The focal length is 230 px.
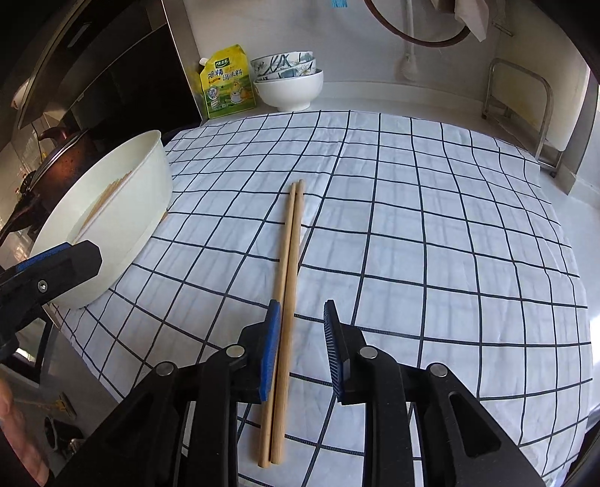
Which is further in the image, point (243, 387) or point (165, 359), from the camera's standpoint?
point (165, 359)

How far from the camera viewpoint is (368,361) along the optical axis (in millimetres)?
72

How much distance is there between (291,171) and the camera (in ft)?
0.82

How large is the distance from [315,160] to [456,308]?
0.708ft

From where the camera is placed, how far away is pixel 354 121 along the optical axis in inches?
11.57

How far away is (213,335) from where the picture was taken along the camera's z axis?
14.8cm

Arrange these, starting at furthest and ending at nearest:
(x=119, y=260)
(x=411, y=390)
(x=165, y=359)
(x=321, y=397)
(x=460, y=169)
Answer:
1. (x=460, y=169)
2. (x=119, y=260)
3. (x=165, y=359)
4. (x=321, y=397)
5. (x=411, y=390)

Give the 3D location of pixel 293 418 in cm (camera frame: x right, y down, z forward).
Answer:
(-0.5, 9.5, 11.0)

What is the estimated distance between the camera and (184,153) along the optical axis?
347 mm

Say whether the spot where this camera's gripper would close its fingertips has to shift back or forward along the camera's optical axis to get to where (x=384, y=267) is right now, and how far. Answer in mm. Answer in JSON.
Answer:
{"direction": "forward", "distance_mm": 32}

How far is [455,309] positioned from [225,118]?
1.805ft

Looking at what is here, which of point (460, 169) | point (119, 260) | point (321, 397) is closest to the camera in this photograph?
point (321, 397)

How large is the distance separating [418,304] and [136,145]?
437 mm

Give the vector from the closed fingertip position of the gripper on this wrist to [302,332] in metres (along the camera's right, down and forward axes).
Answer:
(0.000, 0.013, 0.014)

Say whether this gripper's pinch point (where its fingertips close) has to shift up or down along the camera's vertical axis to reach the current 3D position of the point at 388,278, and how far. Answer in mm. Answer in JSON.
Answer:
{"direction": "up", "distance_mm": 20}

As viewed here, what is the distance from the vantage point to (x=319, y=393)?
0.12 metres

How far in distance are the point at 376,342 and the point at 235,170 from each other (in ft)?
0.83

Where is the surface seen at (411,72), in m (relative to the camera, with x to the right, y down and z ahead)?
(0.227, -0.381, 0.321)

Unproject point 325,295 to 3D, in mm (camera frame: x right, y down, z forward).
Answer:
(16, 27, 156)

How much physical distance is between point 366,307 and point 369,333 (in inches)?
0.71

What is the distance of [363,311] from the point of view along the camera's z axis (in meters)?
0.14

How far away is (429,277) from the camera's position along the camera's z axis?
0.492ft

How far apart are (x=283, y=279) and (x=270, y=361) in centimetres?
8.6

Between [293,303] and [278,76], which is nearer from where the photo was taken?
[293,303]

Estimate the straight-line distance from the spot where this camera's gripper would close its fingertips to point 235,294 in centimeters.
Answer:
6.3

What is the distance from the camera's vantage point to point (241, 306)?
0.523ft

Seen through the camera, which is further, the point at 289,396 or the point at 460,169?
the point at 460,169
